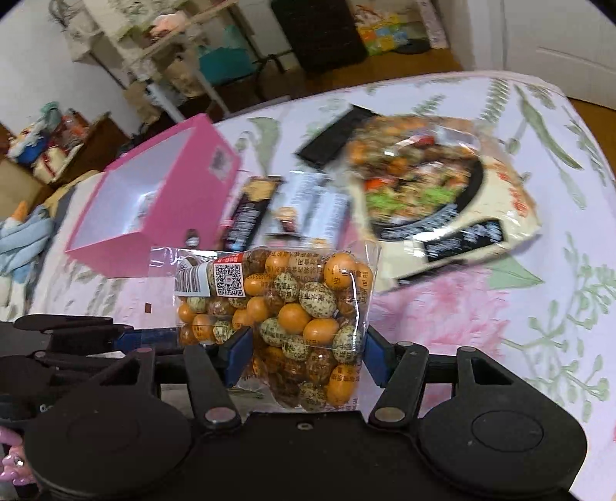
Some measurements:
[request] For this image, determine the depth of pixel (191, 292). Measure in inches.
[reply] It's 6.8 inches away.
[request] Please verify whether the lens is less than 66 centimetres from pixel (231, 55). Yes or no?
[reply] No.
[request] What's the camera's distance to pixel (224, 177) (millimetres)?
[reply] The camera is 393 millimetres from pixel (224, 177).
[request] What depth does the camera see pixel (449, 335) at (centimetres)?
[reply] Close to 21.0 centimetres.
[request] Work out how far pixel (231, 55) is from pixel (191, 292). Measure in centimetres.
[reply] About 158.2 centimetres, straight-line.
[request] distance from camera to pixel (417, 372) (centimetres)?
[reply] Pixel (417, 372) sits about 7.6 centimetres away.
